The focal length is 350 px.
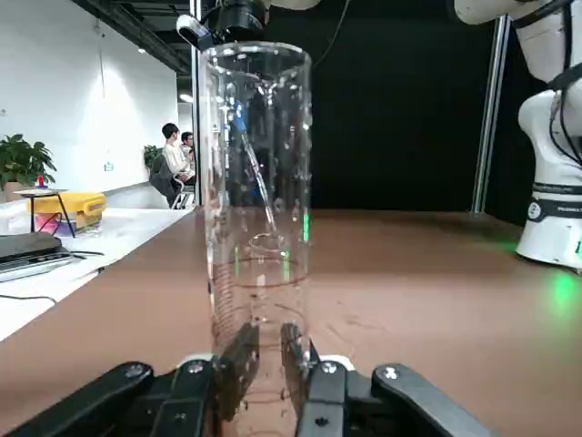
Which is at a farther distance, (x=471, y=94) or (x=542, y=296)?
(x=471, y=94)

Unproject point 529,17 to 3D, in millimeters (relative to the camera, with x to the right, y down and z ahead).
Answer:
(482, -418, 713)

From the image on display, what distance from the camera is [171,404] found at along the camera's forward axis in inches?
3.33

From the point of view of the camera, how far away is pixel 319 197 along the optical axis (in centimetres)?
146.9

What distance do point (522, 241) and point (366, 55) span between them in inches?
35.63

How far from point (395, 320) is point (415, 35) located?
1.237m

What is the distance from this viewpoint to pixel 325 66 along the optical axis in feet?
4.484

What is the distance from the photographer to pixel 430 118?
1.417 m

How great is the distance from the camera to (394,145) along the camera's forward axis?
56.54 inches

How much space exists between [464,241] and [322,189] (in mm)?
628

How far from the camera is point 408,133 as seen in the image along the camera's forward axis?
1428mm

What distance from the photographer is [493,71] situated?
4.484 ft

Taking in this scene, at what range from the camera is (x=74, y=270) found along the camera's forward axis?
0.697m

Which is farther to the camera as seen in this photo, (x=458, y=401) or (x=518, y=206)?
(x=518, y=206)

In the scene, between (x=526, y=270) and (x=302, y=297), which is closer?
(x=302, y=297)

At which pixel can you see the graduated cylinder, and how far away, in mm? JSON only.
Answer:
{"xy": [258, 190], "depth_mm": 108}

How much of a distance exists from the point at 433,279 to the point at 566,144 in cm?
42.3

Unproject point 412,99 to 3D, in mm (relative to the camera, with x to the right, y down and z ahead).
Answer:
(477, -493, 1400)
